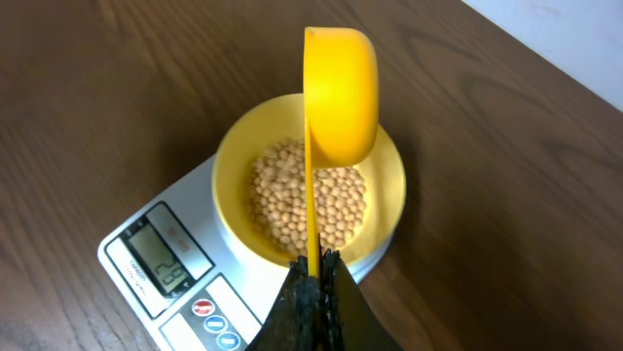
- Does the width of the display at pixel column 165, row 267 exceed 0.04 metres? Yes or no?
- no
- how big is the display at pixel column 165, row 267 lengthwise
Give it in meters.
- Approximately 0.050 metres.
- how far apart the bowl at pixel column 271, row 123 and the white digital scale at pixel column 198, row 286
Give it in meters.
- My estimate is 0.127 metres.
